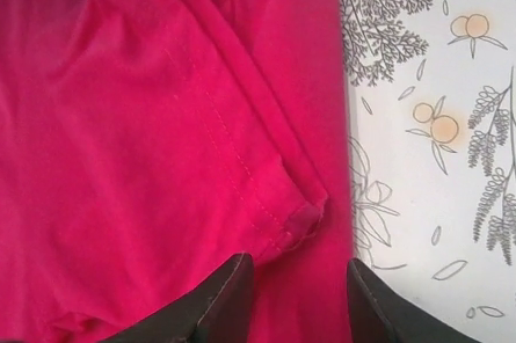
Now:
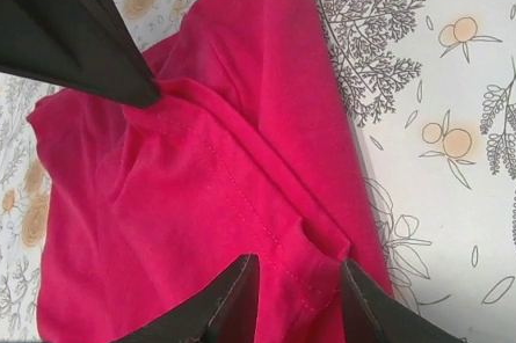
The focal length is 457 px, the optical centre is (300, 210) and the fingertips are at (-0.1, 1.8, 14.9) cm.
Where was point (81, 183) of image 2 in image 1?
[4, 45]
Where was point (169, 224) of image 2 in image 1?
[122, 124]
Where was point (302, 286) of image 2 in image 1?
[274, 225]
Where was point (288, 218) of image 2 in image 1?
[266, 153]
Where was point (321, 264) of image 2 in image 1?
[300, 209]
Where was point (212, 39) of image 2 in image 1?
out of view
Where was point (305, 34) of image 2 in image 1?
out of view
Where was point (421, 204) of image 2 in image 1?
[397, 176]
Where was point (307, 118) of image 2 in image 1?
[309, 61]
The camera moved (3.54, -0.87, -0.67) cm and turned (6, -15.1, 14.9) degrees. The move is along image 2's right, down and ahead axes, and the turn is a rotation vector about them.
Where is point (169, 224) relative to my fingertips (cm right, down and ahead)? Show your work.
In image 1: (122, 124)
Lens distortion: small
Without the rotation = (122, 124) rotated by (-6, 15.1, -14.9) degrees = (242, 206)
Shift in x = 242 − 169 = 73 px
Pixels from centre = 242 − 300 = -58 px
Depth = (focal length × move right − pixels from centre × move ahead) ÷ shift = (457 × 3.54 − (-58) × (-0.67)) ÷ 73 = (1617.78 − 38.86) ÷ 73 = 1578.92 ÷ 73 = 21.6 cm
Right of the camera = (x − centre x) × depth ÷ focal length = (169 − 300) × 21.6 ÷ 457 = -6.2 cm
Down from the camera = (y − centre y) × depth ÷ focal length = (224 − 210) × 21.6 ÷ 457 = 0.7 cm
Offset = (right, down, depth) − fingertips = (-6.2, 0.7, 21.6) − (-0.1, 1.8, 14.9) = (-6.1, -1.1, 6.7) cm
Between the fingers? no
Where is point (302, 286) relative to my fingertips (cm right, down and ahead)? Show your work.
In image 1: (274, 225)
Lens distortion: small
Without the rotation = (274, 225) rotated by (-6, 15.1, -14.9) degrees = (406, 264)
Shift in x = 406 − 302 = 104 px
Pixels from centre = 406 − 300 = 106 px
Depth = (focal length × move right − pixels from centre × move ahead) ÷ shift = (457 × 3.54 − 106 × (-0.67)) ÷ 104 = (1617.78 − (-71.02)) ÷ 104 = 1688.8 ÷ 104 = 16.2 cm
Right of the camera = (x − centre x) × depth ÷ focal length = (302 − 300) × 16.2 ÷ 457 = 0.1 cm
Down from the camera = (y − centre y) × depth ÷ focal length = (286 − 210) × 16.2 ÷ 457 = 2.7 cm
Offset = (right, down, depth) − fingertips = (0.1, 2.7, 16.2) − (-0.1, 1.8, 14.9) = (0.2, 0.9, 1.3) cm
Between the fingers? maybe
